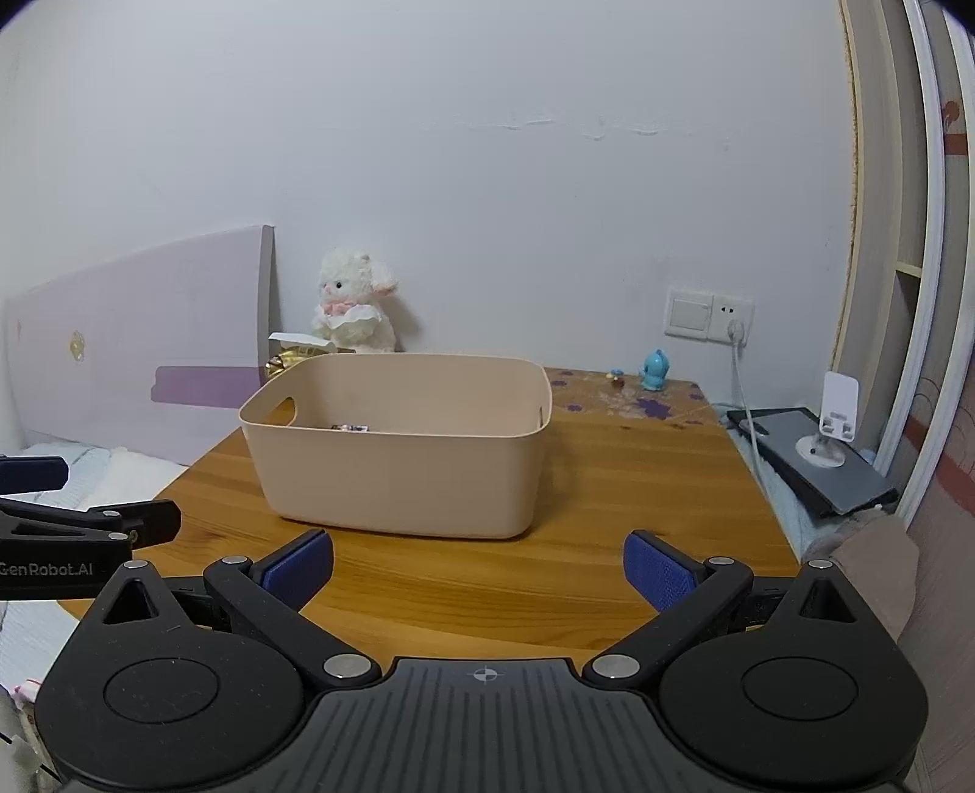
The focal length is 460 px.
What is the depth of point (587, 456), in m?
0.57
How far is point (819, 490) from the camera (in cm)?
55.2
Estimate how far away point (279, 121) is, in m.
0.71
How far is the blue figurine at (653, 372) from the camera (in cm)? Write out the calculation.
Actual span ≈ 7.5 cm
Endpoints: (648, 390), (660, 349)
Span in the image = √((660 - 648)² + (390 - 349)²) = 43 px
Distance = focal length · actual span / span in the image = 460 · 7.5 / 43 = 80.2 cm
